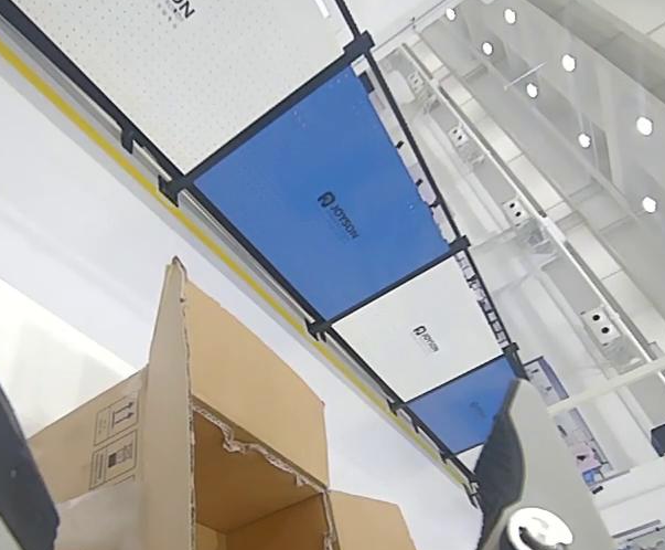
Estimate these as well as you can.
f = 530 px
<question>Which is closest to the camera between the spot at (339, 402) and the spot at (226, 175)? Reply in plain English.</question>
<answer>Between the spot at (339, 402) and the spot at (226, 175), the one more in the foreground is the spot at (226, 175).</answer>
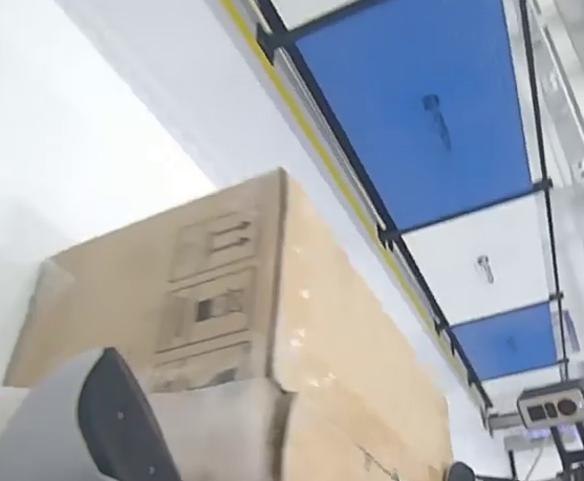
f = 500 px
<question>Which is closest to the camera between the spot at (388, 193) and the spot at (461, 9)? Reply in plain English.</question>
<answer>Between the spot at (388, 193) and the spot at (461, 9), the one more in the foreground is the spot at (461, 9).</answer>
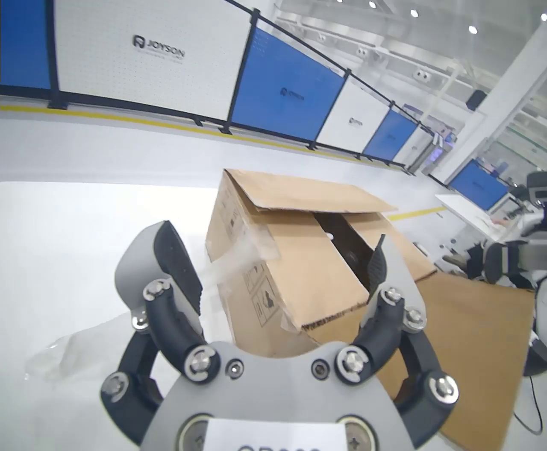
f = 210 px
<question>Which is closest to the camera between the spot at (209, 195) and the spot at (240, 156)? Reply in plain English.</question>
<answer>Between the spot at (209, 195) and the spot at (240, 156), the one more in the foreground is the spot at (209, 195).</answer>
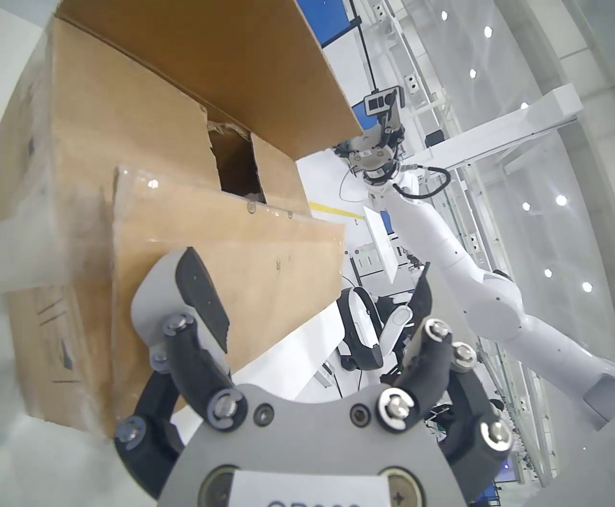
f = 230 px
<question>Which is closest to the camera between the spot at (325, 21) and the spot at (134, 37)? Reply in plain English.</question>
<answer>Between the spot at (325, 21) and the spot at (134, 37), the one more in the foreground is the spot at (134, 37).</answer>
